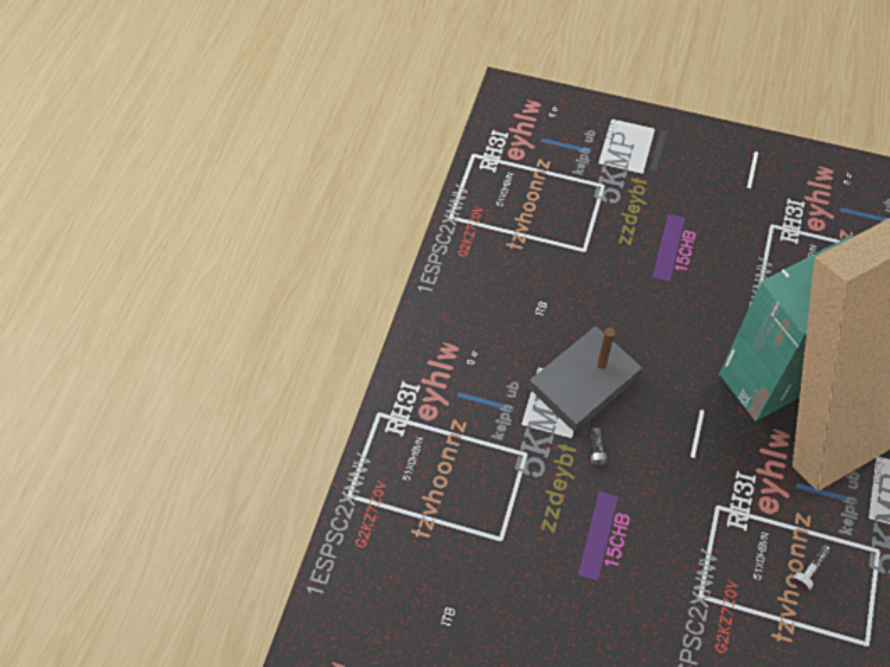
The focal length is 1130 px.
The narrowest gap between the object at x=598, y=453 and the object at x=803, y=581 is 15.9 cm.
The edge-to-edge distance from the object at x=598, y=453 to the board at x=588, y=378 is 0.9 cm.
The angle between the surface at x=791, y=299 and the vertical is 90°.
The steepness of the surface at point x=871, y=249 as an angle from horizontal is 17°.
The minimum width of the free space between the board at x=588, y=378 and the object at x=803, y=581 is 19.0 cm.
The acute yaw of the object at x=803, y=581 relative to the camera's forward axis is 41°.
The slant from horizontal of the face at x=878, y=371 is 73°.
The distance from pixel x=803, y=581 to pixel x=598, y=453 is 17.4 cm.
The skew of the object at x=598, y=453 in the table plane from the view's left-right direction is 88°.
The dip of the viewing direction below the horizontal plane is 61°.
